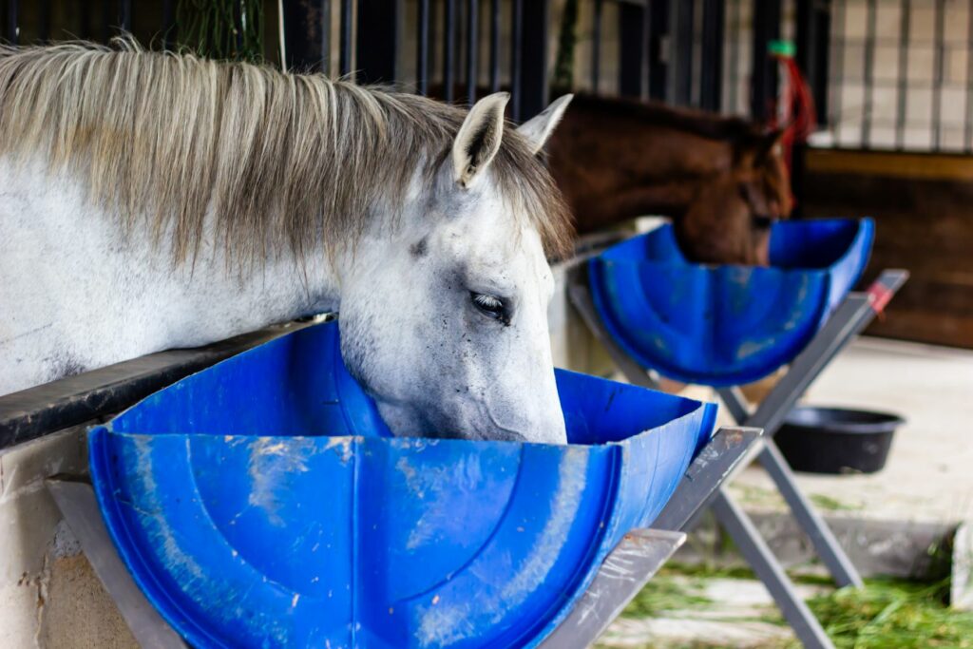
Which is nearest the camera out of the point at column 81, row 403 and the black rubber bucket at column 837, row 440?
The point at column 81, row 403.

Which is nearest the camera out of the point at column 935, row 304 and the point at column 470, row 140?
The point at column 470, row 140.

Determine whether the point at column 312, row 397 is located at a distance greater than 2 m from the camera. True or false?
True.

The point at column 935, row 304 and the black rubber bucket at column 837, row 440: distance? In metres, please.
2.55 m.

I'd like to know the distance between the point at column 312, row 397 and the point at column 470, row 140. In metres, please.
0.52 m.

